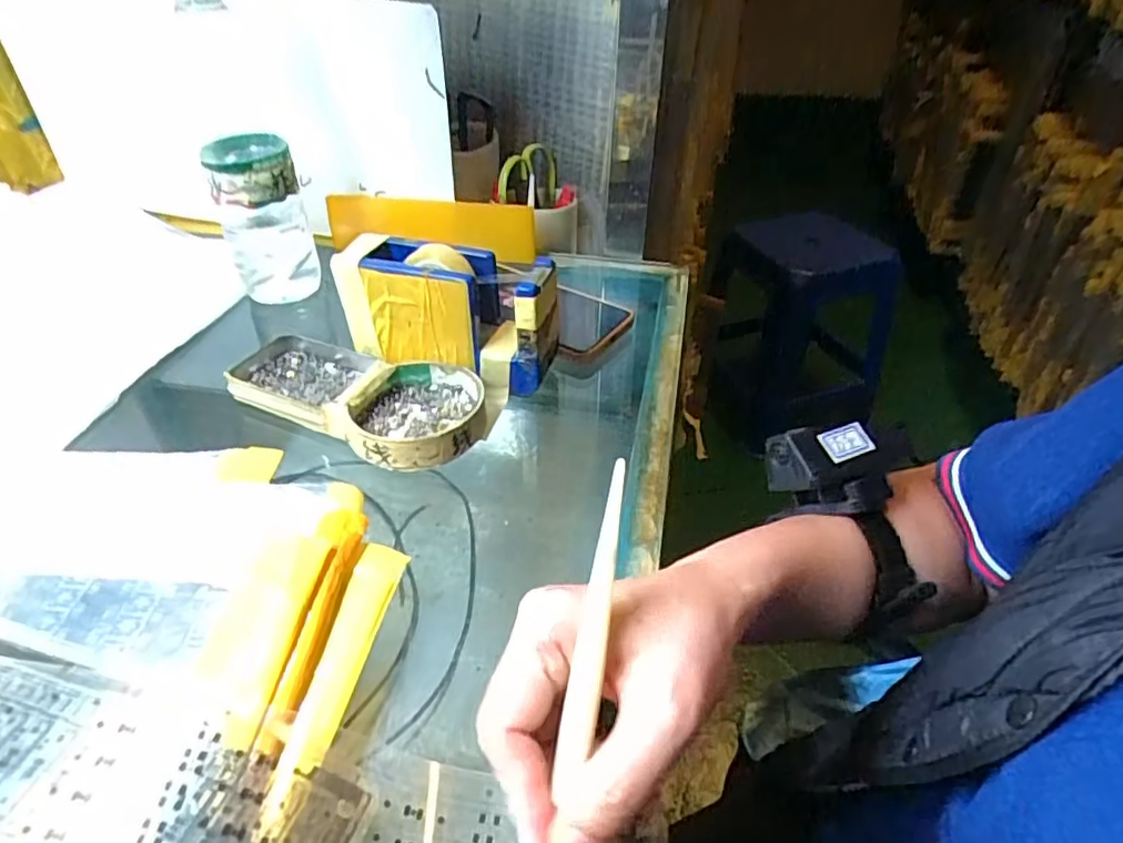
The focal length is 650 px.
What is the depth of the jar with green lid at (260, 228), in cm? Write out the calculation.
Edge pixels: (238, 133), (285, 304)
Physical size ≈ 14.0 cm
Size in the image = √((285 − 238)² + (304 − 133)²) = 177 px
Distance = focal length × physical size / size in the image = 650 × 14.0 / 177 = 51.4 cm
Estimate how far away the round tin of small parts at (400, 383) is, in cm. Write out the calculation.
Edge pixels: (333, 414), (486, 414)
Physical size ≈ 9.5 cm
Size in the image = 486 − 333 = 153 px
Distance = focal length × physical size / size in the image = 650 × 9.5 / 153 = 40.4 cm
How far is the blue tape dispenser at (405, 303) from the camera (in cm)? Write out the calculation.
Edge pixels: (341, 305), (501, 306)
Physical size ≈ 10.6 cm
Size in the image = √((501 − 341)² + (306 − 305)²) = 160 px
Distance = focal length × physical size / size in the image = 650 × 10.6 / 160 = 43.1 cm
